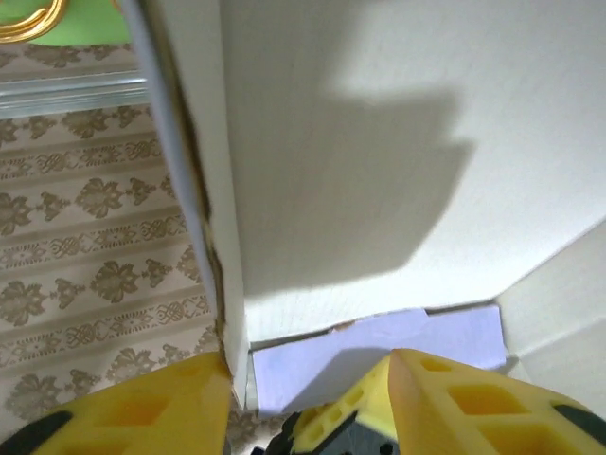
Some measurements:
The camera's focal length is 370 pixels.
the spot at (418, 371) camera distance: 77 millimeters
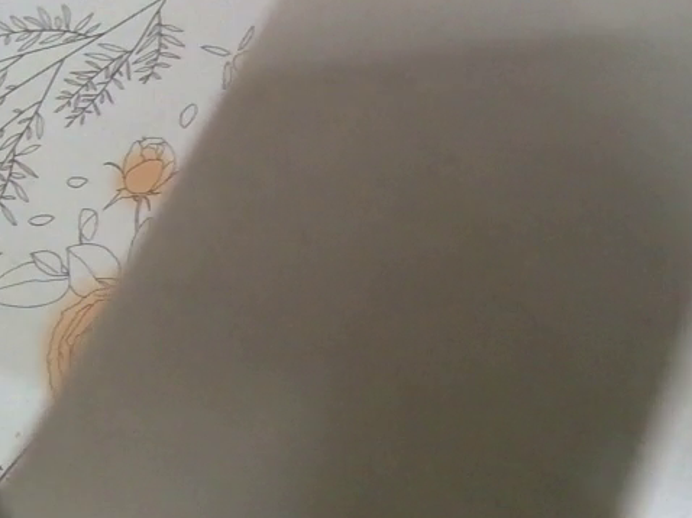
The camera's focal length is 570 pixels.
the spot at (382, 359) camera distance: 153 millimeters
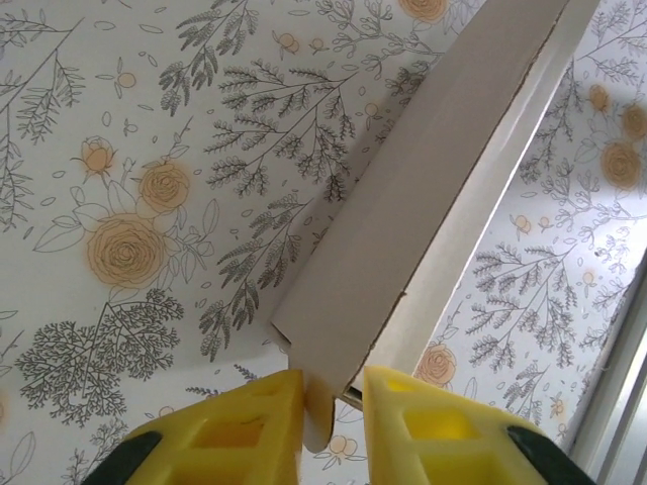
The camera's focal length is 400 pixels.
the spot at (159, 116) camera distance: 227 millimeters
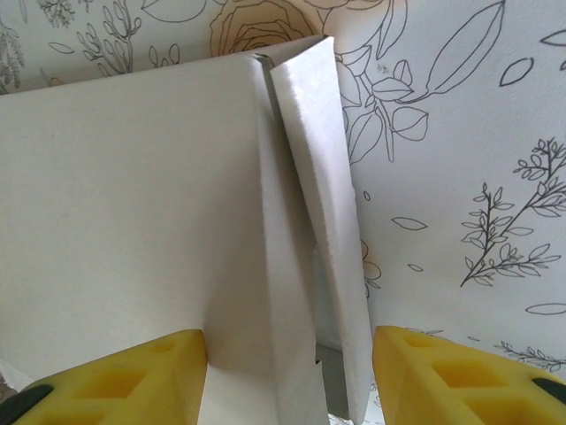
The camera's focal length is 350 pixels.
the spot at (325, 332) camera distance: 112 millimeters
